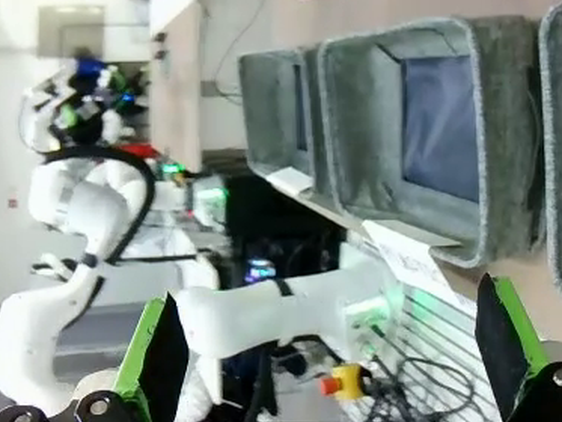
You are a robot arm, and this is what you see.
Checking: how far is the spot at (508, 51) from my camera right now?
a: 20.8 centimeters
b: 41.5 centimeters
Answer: b
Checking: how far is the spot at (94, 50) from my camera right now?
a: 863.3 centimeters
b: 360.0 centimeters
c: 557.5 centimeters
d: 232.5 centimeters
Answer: c
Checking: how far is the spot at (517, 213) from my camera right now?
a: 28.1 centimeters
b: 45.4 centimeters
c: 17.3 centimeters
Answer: b
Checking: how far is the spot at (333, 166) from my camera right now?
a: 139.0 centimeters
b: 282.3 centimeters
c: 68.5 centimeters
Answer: c
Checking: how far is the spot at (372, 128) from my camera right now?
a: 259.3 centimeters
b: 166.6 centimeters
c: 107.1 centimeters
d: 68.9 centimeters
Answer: d
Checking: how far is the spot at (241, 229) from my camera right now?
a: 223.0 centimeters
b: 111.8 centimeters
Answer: a
